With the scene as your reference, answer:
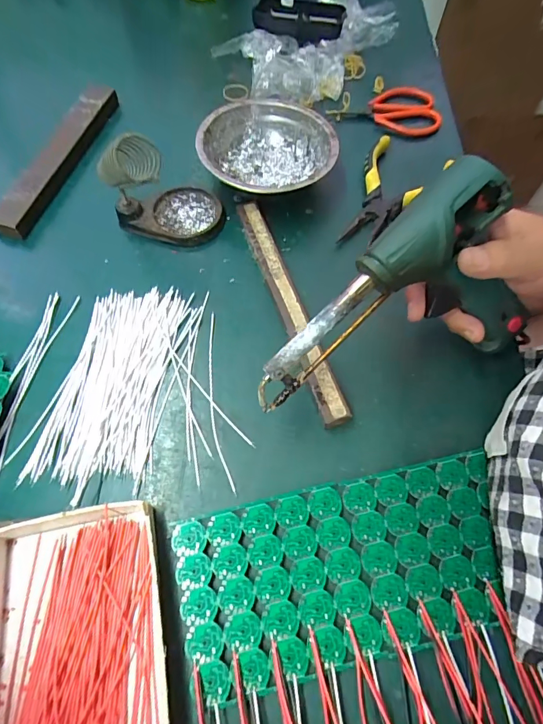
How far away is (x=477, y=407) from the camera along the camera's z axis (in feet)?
0.983

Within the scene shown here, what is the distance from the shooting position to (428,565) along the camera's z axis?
9.79 inches

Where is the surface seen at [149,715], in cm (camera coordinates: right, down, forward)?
(-6.4, 18.6, 21.3)

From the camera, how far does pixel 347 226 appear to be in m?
0.372

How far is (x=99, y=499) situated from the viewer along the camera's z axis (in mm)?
266

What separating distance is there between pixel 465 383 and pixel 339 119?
30.5 centimetres

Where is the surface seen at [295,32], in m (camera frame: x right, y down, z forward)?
(0.026, -0.354, 0.435)

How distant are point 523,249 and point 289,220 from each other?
0.200 m

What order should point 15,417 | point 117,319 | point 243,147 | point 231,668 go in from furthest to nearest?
point 243,147
point 117,319
point 15,417
point 231,668

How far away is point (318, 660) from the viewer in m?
0.226

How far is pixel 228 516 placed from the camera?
25.8 centimetres

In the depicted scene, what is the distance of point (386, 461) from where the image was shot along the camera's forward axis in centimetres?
28.4

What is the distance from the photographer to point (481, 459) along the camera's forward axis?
27.6cm

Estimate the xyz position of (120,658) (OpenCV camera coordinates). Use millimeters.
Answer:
(-83, 163, 223)

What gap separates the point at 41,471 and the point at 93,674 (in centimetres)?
12.4

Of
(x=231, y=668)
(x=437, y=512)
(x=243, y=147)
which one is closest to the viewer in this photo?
(x=231, y=668)

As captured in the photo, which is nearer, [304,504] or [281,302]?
[304,504]

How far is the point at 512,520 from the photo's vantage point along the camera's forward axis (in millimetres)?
207

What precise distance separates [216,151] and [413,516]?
354 millimetres

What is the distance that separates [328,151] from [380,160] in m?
0.072

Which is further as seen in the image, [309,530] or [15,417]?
[15,417]

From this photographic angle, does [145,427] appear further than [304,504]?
Yes

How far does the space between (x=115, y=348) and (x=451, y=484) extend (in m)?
0.262
